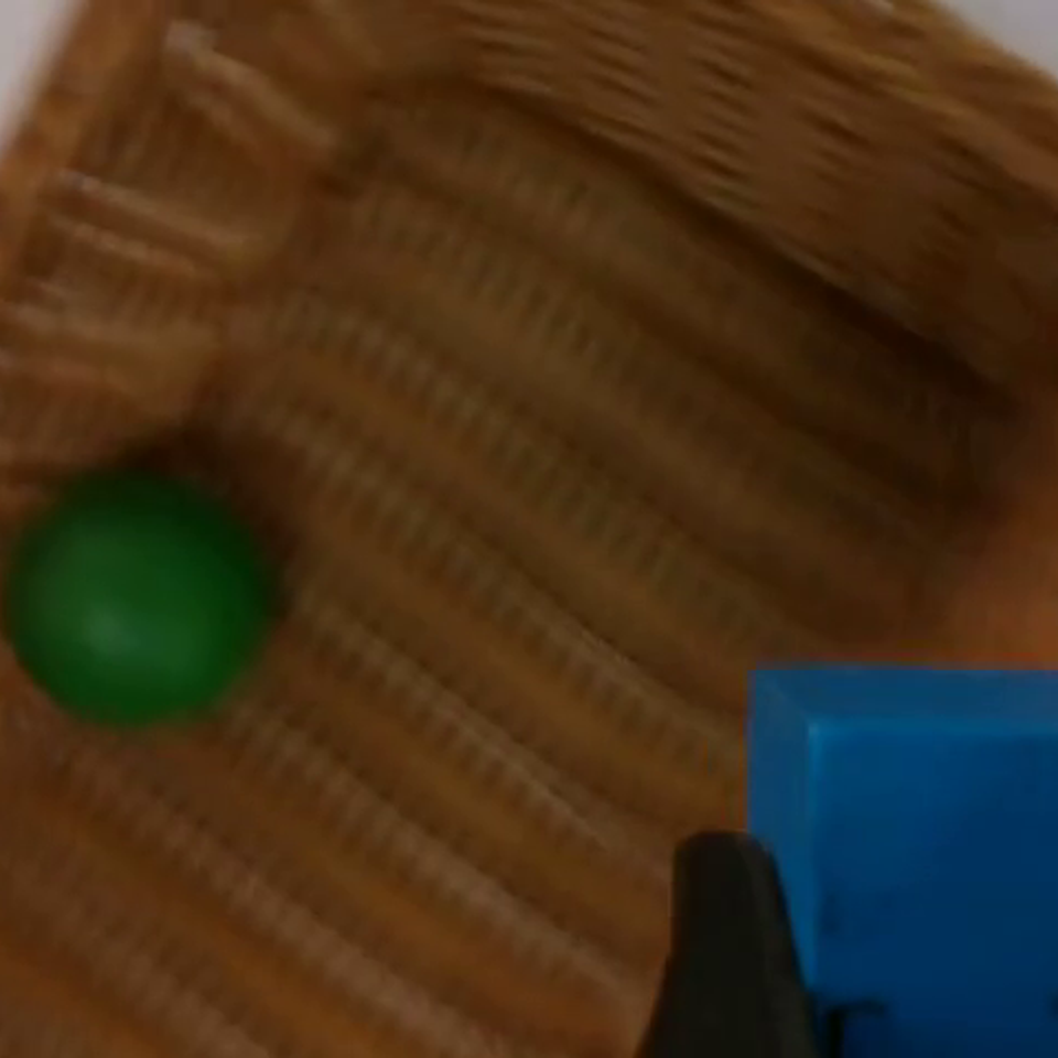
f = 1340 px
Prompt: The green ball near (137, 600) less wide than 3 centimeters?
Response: no

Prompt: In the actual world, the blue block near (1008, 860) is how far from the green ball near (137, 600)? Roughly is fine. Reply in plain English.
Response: The 3D distance between the blue block near (1008, 860) and the green ball near (137, 600) comes to 15 centimeters.

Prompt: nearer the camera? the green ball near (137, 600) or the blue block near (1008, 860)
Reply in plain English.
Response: Of the green ball near (137, 600) and the blue block near (1008, 860), the shallower in depth is the blue block.

